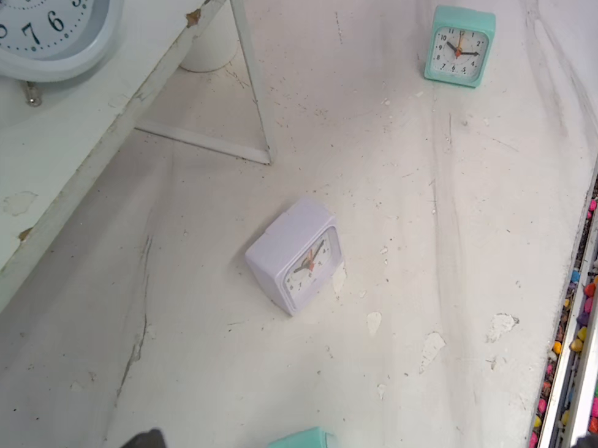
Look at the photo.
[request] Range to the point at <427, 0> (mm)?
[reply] It's 489 millimetres away.
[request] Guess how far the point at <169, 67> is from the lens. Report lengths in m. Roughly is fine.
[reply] The point at <169, 67> sits about 0.23 metres away.
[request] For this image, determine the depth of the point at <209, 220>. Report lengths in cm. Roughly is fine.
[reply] About 37 centimetres from the camera.
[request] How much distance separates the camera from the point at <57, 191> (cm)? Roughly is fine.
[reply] Depth: 19 centimetres.
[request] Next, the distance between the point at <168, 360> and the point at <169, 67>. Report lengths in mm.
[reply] Around 191 millimetres.
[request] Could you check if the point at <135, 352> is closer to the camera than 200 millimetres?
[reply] No.
